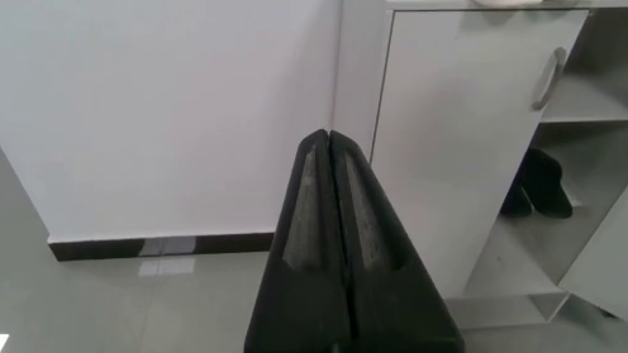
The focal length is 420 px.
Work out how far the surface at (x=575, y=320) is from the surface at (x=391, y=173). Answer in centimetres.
50.1

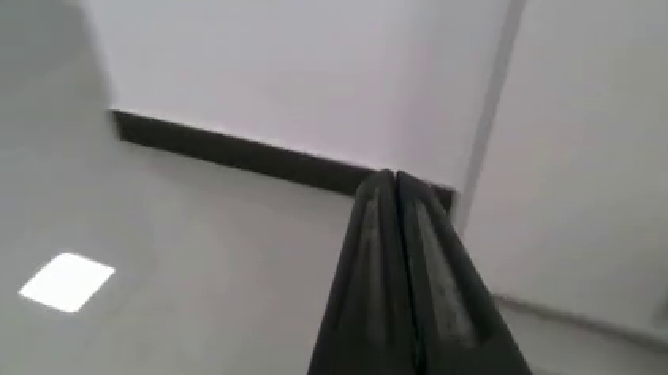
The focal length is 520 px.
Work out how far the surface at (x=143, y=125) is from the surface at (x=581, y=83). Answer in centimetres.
57.0

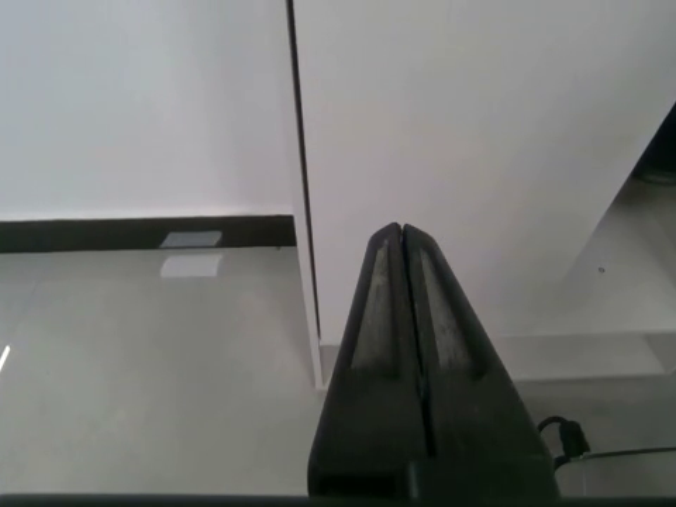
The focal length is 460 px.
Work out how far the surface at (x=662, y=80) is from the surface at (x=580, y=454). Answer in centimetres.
32.4

